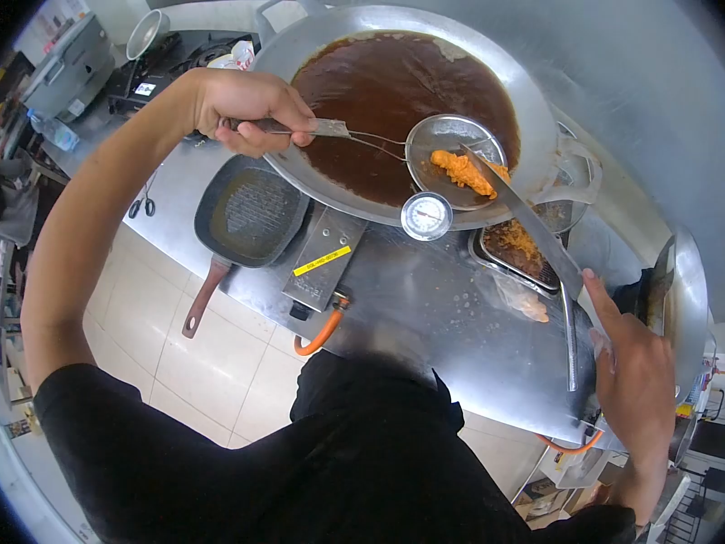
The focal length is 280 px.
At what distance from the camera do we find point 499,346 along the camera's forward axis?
23.22 inches

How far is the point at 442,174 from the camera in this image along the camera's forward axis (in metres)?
0.373

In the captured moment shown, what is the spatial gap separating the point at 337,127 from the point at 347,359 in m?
0.434

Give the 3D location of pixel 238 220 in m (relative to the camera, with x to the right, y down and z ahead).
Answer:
(-0.278, -0.115, 0.578)

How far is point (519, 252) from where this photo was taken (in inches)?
21.80

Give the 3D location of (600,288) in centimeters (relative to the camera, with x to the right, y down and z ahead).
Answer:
(19.9, 1.3, 17.0)

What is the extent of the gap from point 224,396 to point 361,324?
49.84 inches

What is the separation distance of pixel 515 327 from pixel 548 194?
0.404m

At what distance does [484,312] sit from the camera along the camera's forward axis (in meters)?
0.593

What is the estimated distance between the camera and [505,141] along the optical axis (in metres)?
0.391

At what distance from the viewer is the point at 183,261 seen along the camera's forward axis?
1.802 ft

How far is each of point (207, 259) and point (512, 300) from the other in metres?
0.682

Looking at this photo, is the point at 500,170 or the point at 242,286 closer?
the point at 500,170

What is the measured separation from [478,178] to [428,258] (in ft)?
0.914

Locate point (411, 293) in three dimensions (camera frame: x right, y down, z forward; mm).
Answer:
(105, 45, 586)

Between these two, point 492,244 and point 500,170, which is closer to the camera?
point 500,170

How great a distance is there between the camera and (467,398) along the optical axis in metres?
0.567

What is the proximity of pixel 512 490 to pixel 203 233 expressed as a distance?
2.310 meters

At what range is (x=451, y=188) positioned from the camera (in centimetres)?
36.6

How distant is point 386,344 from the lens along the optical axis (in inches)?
22.72
